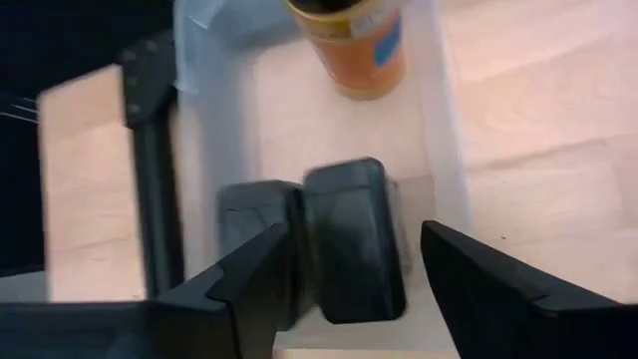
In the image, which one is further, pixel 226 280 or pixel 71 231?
pixel 71 231

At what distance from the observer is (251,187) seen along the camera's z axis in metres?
0.124

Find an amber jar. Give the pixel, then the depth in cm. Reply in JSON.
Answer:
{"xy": [357, 45], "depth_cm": 13.7}

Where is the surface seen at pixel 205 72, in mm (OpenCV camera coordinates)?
(-67, -64, 186)

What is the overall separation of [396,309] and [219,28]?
0.595 feet

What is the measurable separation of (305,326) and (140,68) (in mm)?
206

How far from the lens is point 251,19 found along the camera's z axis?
19.6cm

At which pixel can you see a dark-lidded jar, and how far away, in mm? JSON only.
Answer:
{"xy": [354, 236], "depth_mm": 110}

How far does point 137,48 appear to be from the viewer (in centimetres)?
22.5

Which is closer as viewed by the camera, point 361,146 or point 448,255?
point 448,255

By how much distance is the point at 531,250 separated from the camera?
16.9cm

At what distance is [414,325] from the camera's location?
0.597 feet

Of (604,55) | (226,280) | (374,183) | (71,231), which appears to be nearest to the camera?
(226,280)

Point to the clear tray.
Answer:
(444, 150)

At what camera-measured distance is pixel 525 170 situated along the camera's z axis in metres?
0.173

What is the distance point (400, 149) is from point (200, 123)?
115 mm

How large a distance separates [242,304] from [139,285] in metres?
0.209

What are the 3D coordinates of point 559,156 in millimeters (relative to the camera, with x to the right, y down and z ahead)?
(126, -14, 170)

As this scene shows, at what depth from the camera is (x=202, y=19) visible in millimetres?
179

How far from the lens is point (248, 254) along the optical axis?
0.078m
